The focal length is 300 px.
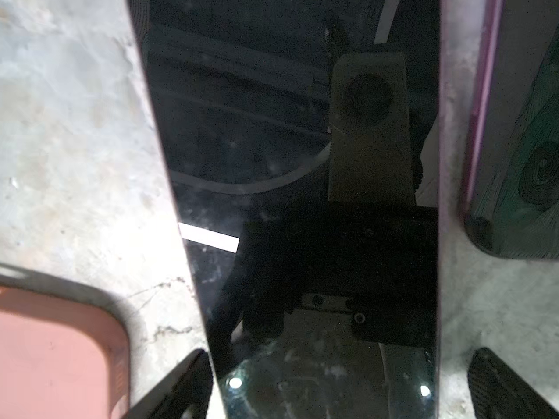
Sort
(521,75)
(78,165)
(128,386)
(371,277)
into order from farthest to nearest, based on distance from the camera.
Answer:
(128,386) > (78,165) > (371,277) > (521,75)

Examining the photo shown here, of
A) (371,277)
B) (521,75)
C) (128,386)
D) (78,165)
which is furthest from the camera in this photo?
(128,386)

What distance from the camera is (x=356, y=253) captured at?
3.09 inches

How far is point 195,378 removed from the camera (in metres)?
0.096

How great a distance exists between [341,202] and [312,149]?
0.049ft

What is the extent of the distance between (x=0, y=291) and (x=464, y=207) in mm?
151

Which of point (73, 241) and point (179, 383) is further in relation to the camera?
point (73, 241)

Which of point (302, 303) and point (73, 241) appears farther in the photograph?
point (73, 241)

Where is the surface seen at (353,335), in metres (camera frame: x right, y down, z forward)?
(0.023, 0.035, 0.087)

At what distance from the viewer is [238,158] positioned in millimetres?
80

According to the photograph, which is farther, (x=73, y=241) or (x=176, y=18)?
(x=73, y=241)

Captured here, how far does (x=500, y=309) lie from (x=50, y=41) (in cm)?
14.7

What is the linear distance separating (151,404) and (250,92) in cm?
7.3

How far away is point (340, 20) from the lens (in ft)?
0.207

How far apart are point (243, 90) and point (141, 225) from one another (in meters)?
0.055

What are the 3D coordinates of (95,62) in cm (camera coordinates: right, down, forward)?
(-4.9, -3.8, 9.2)

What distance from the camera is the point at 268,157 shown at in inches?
3.05

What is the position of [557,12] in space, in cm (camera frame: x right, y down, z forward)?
(5.8, -3.9, 5.0)

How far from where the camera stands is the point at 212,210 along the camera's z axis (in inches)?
3.39

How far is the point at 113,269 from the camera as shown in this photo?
112mm

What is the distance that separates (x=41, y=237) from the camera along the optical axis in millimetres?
115

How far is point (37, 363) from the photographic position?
0.132 meters

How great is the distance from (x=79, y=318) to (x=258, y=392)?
0.206 ft
